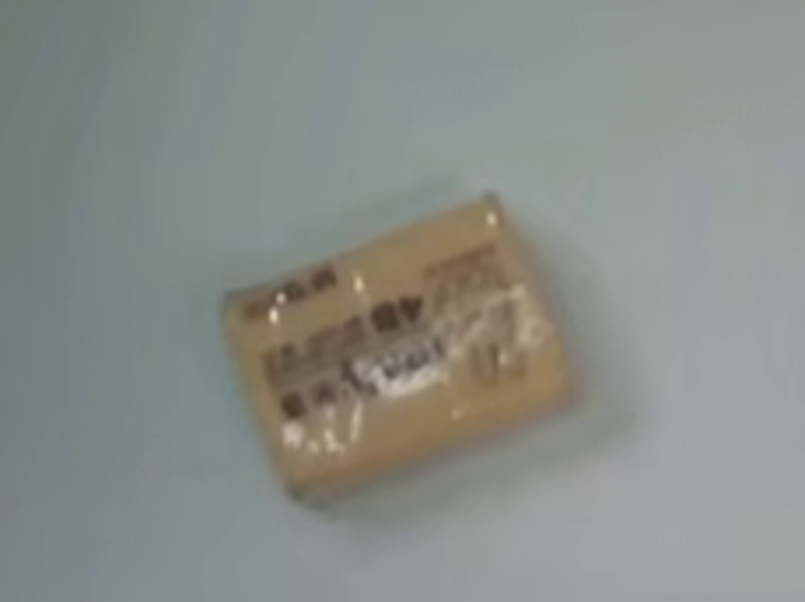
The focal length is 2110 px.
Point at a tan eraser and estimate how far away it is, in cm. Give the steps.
Location: (404, 348)
Opposite edges: (252, 408), (545, 293)
Span in the image = √((545 - 252)² + (408 - 293)²) = 315 px
True span ≈ 3.2 cm
Depth = focal length × true span / span in the image = 2110 × 3.2 / 315 = 21.4 cm
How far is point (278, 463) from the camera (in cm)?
21.5
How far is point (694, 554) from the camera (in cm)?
21.7
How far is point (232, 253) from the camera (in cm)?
23.5
